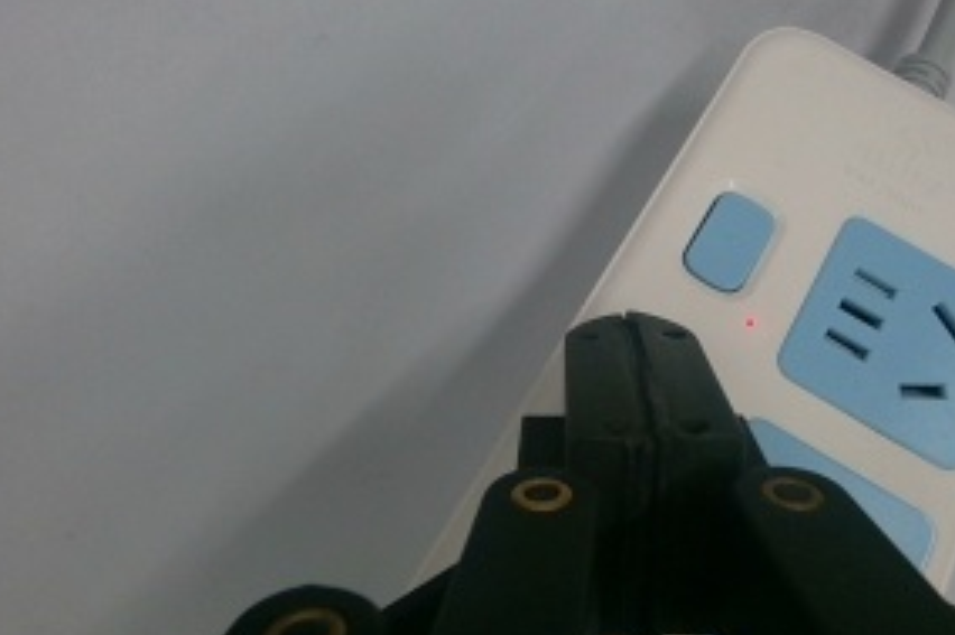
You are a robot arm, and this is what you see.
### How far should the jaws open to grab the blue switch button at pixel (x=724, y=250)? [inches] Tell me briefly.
0.4 in wide.

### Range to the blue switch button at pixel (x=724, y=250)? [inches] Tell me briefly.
It's about 4.9 in away.

